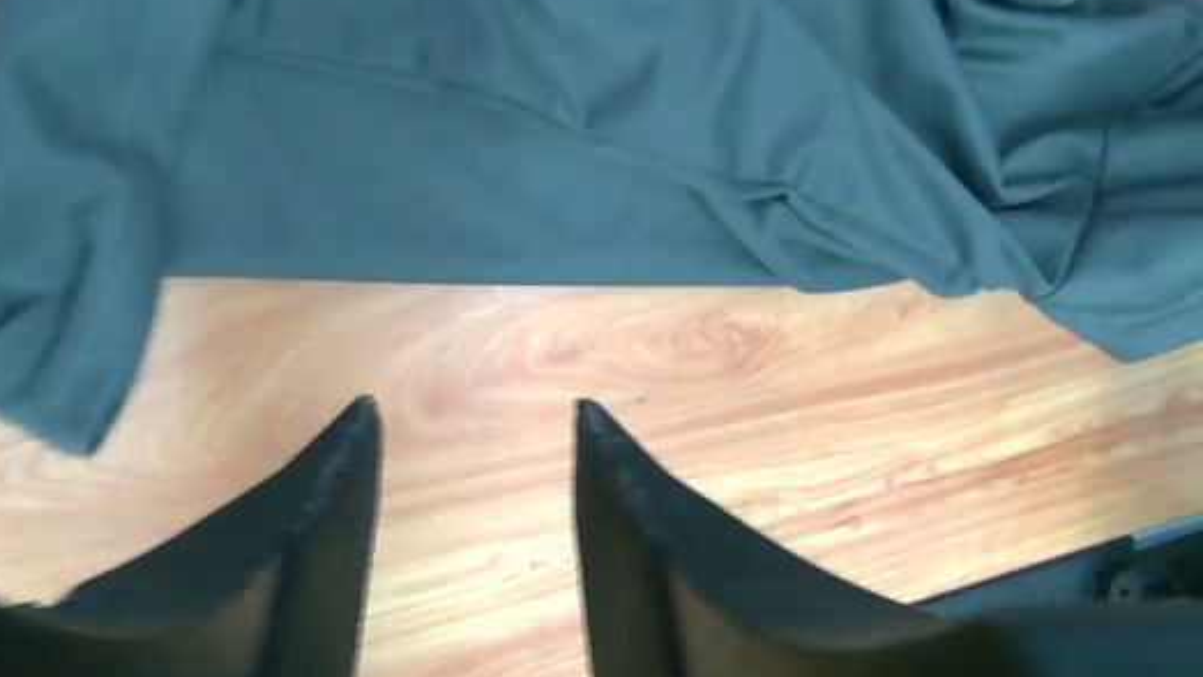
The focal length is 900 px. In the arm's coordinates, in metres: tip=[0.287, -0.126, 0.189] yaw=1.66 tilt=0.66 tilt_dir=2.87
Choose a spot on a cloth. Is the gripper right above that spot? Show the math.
Cloth: pixel (448, 12)
Spot straight below the gripper: (344, 237)
Error right in the image: about 0.038 m
Error up in the image: about 0.076 m
Image right, in the arm's axes = (cos(yaw), sin(yaw)) = (cos(1.66), sin(1.66)) = (-0.089, 0.996)
Image up, in the arm's axes = (-sin(yaw), cos(yaw)) = (-0.996, -0.089)
Move = error right * image right + error up * image up = 0.038 * (-0.089, 0.996) + 0.076 * (-0.996, -0.089) = (-0.079, 0.031) m
Target = tip + move = (0.287, -0.126) + (-0.079, 0.031) = (0.208, -0.095) m
Distance to move = sqrt((-0.079)^2 + 0.031^2) = 0.085 m
Lined up (within 0.02 m)? 0.085 >= 0.02, so no
